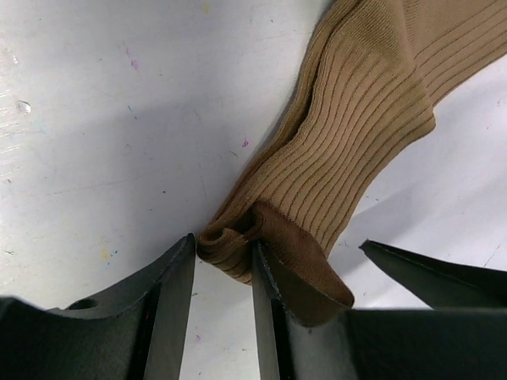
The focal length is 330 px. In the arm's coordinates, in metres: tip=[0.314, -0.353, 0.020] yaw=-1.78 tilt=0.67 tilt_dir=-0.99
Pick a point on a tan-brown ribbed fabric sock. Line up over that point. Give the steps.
Tan-brown ribbed fabric sock: pixel (383, 59)
Going straight down, the gripper lands at: (221, 244)
Error right in the image ≈ 0.078 m
Error up in the image ≈ 0.077 m
Image right, in the arm's axes = (cos(yaw), sin(yaw)) = (cos(-1.78), sin(-1.78)) = (-0.208, -0.978)
Image up, in the arm's axes = (-sin(yaw), cos(yaw)) = (0.978, -0.208)
Move = error right · image right + error up · image up = 0.078 · (-0.208, -0.978) + 0.077 · (0.978, -0.208) = (0.059, -0.092) m
Target = tip + move = (0.314, -0.353) + (0.059, -0.092) = (0.373, -0.445) m
Distance to move = √(0.059² + (-0.092)²) = 0.109 m
Already lined up (within 0.02 m)? 0.109 ≥ 0.02, so no
